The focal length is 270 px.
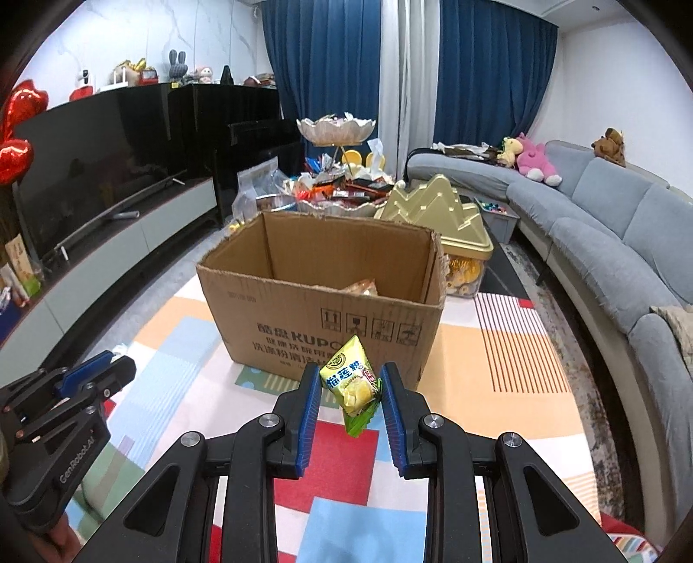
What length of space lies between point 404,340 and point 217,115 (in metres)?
2.138

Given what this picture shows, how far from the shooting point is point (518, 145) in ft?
5.914

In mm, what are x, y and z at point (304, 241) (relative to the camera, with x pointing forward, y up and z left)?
(352, 77, 63)

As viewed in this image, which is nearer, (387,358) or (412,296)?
(387,358)

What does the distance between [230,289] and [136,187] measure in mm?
1624

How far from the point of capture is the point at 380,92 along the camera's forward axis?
6.421ft

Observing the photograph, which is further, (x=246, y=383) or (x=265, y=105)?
(x=265, y=105)

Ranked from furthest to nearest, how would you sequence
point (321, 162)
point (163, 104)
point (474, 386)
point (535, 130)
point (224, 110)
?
1. point (535, 130)
2. point (224, 110)
3. point (163, 104)
4. point (321, 162)
5. point (474, 386)

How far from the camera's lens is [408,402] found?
87 mm

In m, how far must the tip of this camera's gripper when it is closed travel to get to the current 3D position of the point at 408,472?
0.069

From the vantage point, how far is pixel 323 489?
20.7 centimetres

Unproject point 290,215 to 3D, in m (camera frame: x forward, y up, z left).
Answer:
(0.335, 0.109, 0.079)

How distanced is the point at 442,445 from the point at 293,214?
326 millimetres

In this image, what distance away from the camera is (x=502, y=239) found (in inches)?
60.56

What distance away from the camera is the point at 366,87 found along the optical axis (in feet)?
6.366

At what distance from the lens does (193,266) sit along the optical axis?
1323mm

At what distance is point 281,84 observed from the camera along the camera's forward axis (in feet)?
6.665

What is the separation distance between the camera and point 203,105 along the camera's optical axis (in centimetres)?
127.7

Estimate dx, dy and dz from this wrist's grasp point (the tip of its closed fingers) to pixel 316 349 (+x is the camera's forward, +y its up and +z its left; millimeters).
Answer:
(125, -13, 34)

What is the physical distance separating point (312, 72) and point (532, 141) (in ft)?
7.605

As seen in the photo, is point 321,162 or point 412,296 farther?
point 321,162

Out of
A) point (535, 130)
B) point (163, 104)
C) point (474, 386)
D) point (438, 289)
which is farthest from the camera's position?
point (535, 130)

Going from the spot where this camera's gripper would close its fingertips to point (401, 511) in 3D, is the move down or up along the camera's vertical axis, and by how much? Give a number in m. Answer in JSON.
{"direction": "down", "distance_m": 0.161}

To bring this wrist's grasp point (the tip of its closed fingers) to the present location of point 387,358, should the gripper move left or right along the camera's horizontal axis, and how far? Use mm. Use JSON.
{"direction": "right", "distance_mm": 32}

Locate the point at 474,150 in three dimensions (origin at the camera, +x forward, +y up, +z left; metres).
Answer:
(1.769, 1.203, -1.013)

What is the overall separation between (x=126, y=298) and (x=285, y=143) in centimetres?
185.7

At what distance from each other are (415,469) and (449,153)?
2.193 metres
